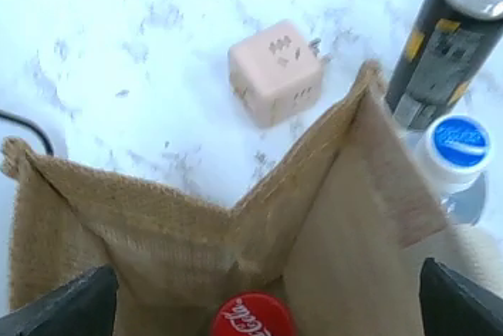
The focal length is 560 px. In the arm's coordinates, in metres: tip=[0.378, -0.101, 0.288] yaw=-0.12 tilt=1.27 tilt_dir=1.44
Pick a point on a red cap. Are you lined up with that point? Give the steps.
Red cap: at (253, 328)
Spot straight below the gripper: (264, 300)
Gap right in the picture: about -0.003 m
Gap up in the picture: about -0.008 m
Picture right, in the arm's axes = (cos(yaw), sin(yaw)) = (cos(-0.12), sin(-0.12)) = (0.993, -0.120)
Picture up, in the arm's axes = (-sin(yaw), cos(yaw)) = (0.120, 0.993)
Move = gap right * picture right + gap up * picture up = -0.003 * (0.993, -0.120) + (-0.008) * (0.120, 0.993) = (-0.004, -0.008) m
Target = tip + move = (0.378, -0.101) + (-0.004, -0.008) = (0.374, -0.109) m
Length of the move = sqrt((-0.004)^2 + (-0.008)^2) = 0.009 m
Lined up (within 0.02 m)? 0.009 < 0.02, so yes
